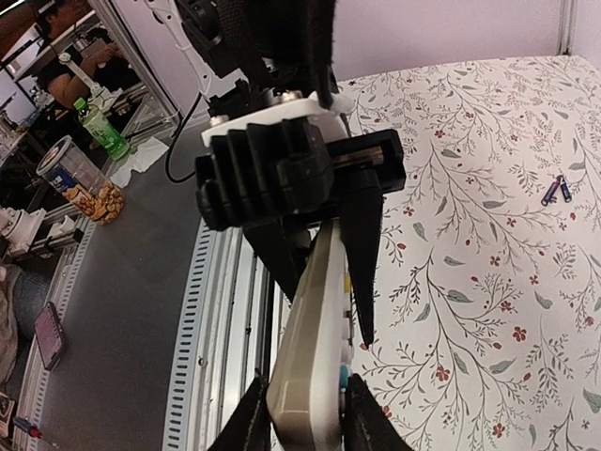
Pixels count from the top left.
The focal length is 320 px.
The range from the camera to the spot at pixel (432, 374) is 287 mm.
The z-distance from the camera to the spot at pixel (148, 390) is 372 mm.
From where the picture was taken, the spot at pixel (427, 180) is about 430 mm away.
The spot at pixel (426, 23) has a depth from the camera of 568 mm.
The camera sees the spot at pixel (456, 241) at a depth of 364 mm.
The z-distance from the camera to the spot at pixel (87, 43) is 693 mm.
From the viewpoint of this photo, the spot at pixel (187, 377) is 368 mm away.
